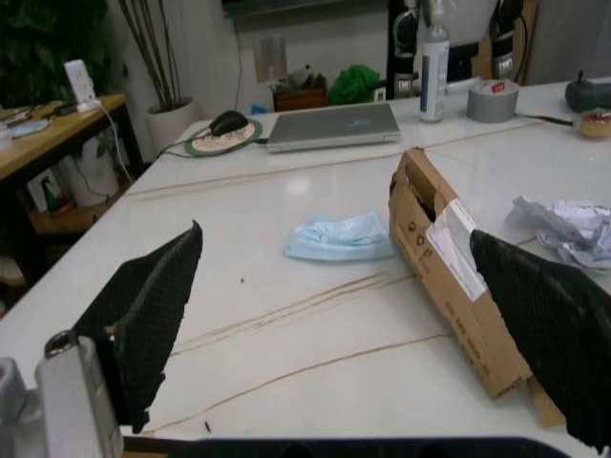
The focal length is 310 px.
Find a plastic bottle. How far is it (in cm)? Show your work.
Pixel: (435, 50)
Edges: (422, 60), (447, 61)
Span in pixels = √((447 - 422)² + (61 - 60)²) = 25 px
Real span ≈ 5.3 cm
Distance = focal length × real span / span in pixels = 310 × 5.3 / 25 = 65.7 cm
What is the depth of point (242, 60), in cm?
246.0
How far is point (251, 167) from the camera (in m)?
0.69
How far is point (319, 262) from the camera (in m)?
0.44
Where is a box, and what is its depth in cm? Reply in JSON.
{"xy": [421, 195], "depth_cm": 36.4}
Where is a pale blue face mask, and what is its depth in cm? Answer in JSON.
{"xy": [359, 238], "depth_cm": 45.7}
